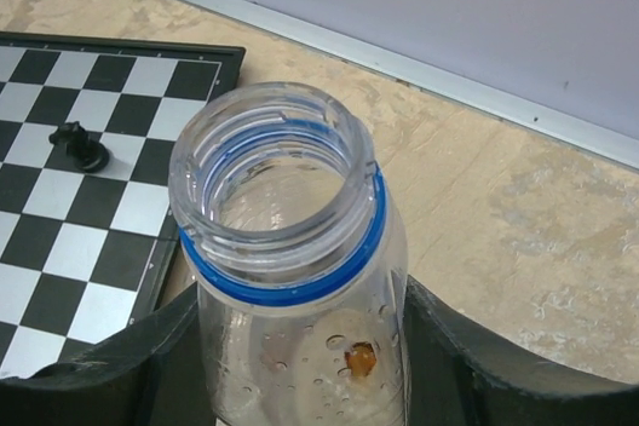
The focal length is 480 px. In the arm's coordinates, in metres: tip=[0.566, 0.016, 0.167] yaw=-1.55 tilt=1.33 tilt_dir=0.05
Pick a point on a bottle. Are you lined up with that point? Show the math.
Bottle: pixel (338, 268)
Going straight down, the gripper lands at: (347, 361)
Offset right in the image: about 0.013 m
Offset up in the image: about -0.010 m, ignoring height (the point only appears above the landing spot because of the viewpoint)
Image right, in the arm's axes = (cos(yaw), sin(yaw)) = (cos(-1.55), sin(-1.55)) = (0.021, -1.000)
Image up, in the arm's axes = (-sin(yaw), cos(yaw)) = (1.000, 0.021)
Move = offset right * image right + offset up * image up = 0.013 * (0.021, -1.000) + (-0.010) * (1.000, 0.021) = (-0.010, -0.013) m
Goal = tip + move = (0.566, 0.016) + (-0.010, -0.013) = (0.556, 0.003) m
Length of the move = sqrt((-0.010)^2 + (-0.013)^2) = 0.016 m
Lined up (within 0.02 m)? 0.016 < 0.02, so yes
